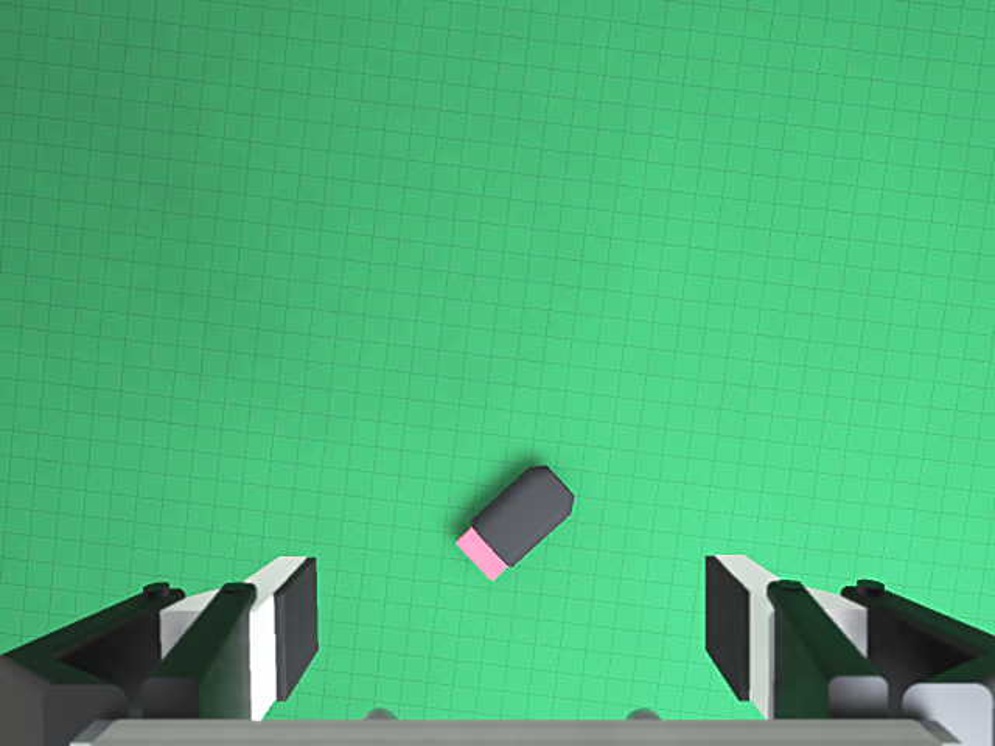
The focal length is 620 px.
- Relative to the gripper, how far over to the left or right is the spot at pixel 258,224 (inches)?
= left: 4.2
- Is the plug beyond where the jaws end up after a 2.5 inches advance along their pointing direction? (Y/N)
= Y
- From the tips of the fingers, how far forward along the approach axis is the spot at pixel 544,519 (inches)? Digits only.
= 4.5
- do i go right to grab the spot at pixel 544,519? (Y/N)
= Y
- Robot, how far forward along the gripper's pointing direction is the spot at pixel 516,564 from your fingertips (inches)? Digits only.
= 5.0
- How far does the TCP still need to travel forward to reach the level of the spot at pixel 258,224 (inches)? Digits only.
= 5.0
